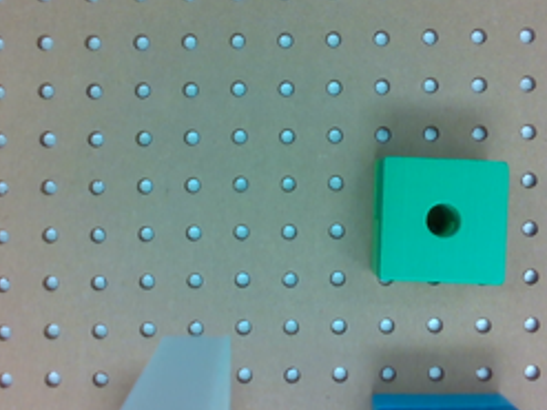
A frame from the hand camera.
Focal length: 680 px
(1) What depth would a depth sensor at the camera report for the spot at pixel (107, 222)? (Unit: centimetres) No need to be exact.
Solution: 36 cm or so.
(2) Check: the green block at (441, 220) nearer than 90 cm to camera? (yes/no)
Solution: yes
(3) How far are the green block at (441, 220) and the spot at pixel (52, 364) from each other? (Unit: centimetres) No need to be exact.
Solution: Estimated: 22 cm.
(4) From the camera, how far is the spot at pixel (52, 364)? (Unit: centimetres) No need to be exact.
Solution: It's roughly 36 cm from the lens.
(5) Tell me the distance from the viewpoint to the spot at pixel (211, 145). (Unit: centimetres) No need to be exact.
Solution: Looks like 36 cm.
